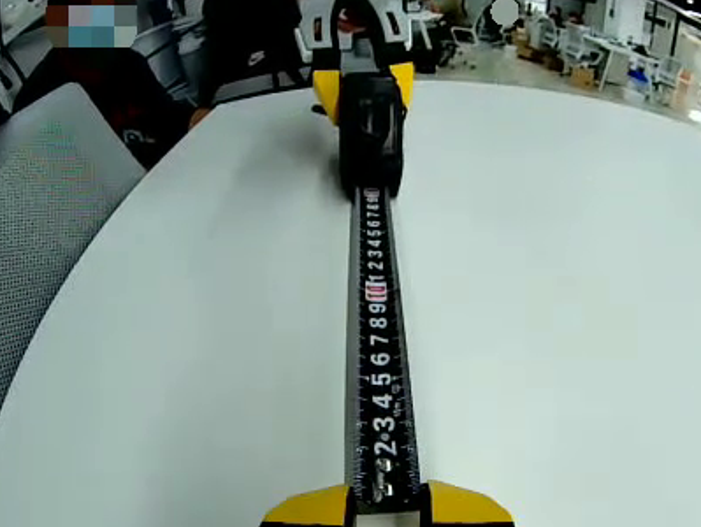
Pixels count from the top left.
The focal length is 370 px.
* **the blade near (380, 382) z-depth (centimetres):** 14.4
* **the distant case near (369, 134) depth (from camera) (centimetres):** 24.1
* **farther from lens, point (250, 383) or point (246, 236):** point (246, 236)
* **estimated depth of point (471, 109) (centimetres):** 43.9
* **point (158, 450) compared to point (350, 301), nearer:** point (158, 450)
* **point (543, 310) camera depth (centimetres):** 18.1
